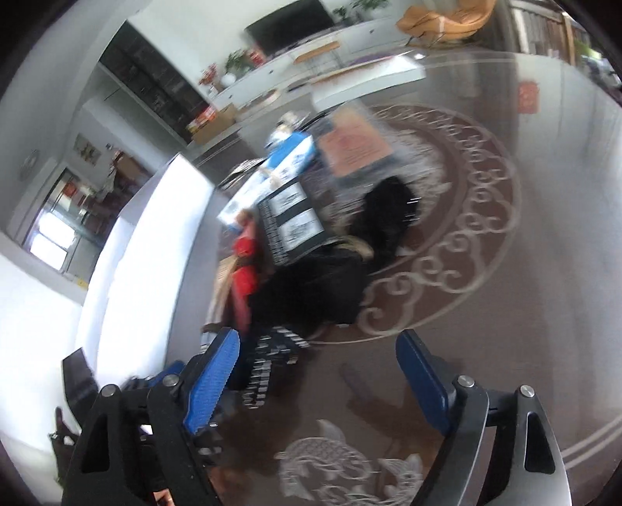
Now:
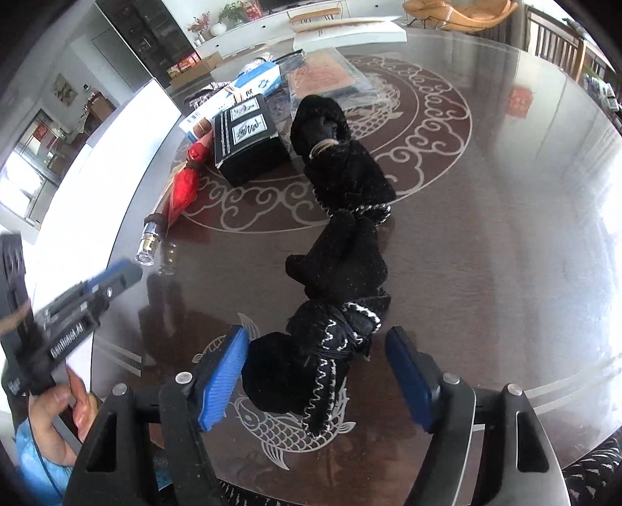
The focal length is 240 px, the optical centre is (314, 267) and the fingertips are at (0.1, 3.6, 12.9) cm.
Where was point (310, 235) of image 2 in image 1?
[382, 347]
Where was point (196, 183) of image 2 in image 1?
[253, 284]
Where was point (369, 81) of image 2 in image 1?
[406, 144]
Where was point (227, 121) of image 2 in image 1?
[272, 216]
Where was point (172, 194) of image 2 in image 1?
[229, 300]
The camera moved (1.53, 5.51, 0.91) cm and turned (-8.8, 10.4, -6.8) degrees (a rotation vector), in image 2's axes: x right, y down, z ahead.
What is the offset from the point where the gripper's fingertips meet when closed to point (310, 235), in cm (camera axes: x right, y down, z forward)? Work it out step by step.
In image 1: (382, 347)
Lens distortion: small
Without the rotation = (382, 347) rotated by (8.8, -10.4, 6.8) degrees = (328, 310)
Parallax in y = 310 - 235 = 75 px
Pixels from centre = 310 - 267 = 43 px
Depth = (focal length · move down - pixels from centre · move ahead) / parallax = (240 · 5.51 - 43 · 0.91) / 75 = (1322.4 - 39.13) / 75 = 1283.27 / 75 = 17.1 cm
Right of the camera = (x - centre x) · depth / focal length = (310 - 314) · 17.1 / 240 = -0.3 cm
Down from the camera = (y - centre y) · depth / focal length = (235 - 267) · 17.1 / 240 = -2.3 cm
Offset = (right, down, depth) - fingertips = (-0.3, -2.3, 17.1) - (0.1, 3.6, 12.9) = (-0.4, -5.9, 4.2) cm
Would the fingertips close on that exact spot? no
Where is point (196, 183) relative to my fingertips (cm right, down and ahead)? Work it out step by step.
In image 1: (253, 284)
Lens distortion: too large to triangulate
Estimated depth ≈ 20.4 cm
Right of the camera ≈ -11.5 cm
Down from the camera ≈ -8.3 cm
Offset = (right, down, depth) - fingertips = (-11.5, -8.3, 20.4) - (0.1, 3.6, 12.9) = (-11.6, -11.9, 7.5) cm
Would the fingertips close on that exact spot? no
